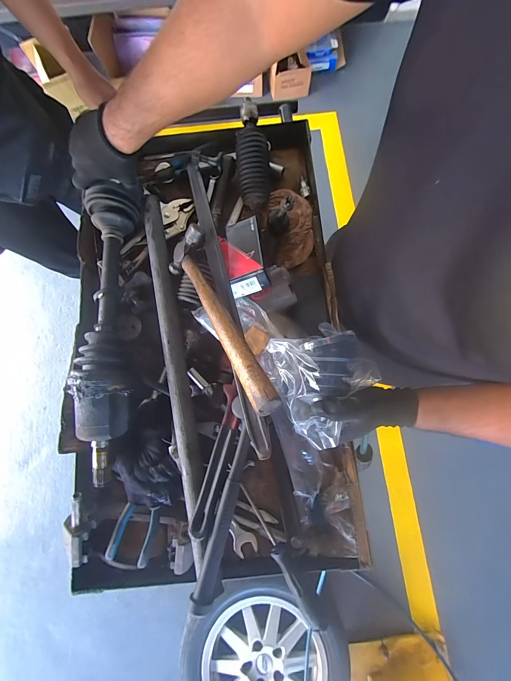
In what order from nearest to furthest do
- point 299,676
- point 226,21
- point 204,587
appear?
point 226,21 → point 204,587 → point 299,676

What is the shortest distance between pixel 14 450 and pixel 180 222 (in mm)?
1507

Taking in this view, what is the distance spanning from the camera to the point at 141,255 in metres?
0.544

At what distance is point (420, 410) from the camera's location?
384 mm

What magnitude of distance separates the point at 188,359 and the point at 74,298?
1259 millimetres

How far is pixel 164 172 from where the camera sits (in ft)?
1.935

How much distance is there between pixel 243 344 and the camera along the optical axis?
0.352m

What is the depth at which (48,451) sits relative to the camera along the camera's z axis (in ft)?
4.447

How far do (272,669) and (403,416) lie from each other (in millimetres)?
1220

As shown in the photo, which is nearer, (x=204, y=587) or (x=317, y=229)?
(x=204, y=587)

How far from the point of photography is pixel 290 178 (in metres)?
0.594

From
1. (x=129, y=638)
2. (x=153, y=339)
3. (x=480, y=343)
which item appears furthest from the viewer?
(x=129, y=638)

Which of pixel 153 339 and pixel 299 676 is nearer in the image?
pixel 153 339

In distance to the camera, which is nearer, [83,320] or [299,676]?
[83,320]

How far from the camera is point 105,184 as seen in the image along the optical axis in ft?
1.592

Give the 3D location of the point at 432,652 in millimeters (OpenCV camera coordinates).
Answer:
(689, 1214, 1112)

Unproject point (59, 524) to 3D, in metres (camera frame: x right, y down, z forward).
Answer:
(-0.887, 0.836, 1.297)

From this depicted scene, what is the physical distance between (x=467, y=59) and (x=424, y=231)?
104mm

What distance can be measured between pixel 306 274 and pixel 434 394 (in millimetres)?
297

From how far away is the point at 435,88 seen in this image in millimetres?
190

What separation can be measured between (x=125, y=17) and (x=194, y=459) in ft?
6.573

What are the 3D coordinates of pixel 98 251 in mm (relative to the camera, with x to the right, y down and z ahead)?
(-305, -173, 554)

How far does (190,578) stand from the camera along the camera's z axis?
0.443m
